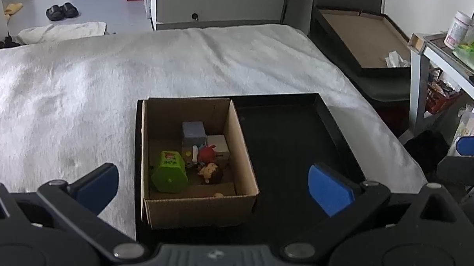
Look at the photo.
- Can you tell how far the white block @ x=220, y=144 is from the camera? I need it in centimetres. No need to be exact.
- It's roughly 48 centimetres from the lens.
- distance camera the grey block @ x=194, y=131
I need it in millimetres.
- Approximately 469 millimetres.
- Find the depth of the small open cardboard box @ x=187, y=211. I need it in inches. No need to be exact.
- 14 inches, roughly.
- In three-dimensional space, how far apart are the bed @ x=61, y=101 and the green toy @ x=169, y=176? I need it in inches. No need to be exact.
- They're about 13 inches apart.
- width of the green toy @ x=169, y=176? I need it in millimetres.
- Maybe 46 millimetres.
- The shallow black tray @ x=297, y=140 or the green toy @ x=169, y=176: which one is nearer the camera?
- The green toy, it seems.
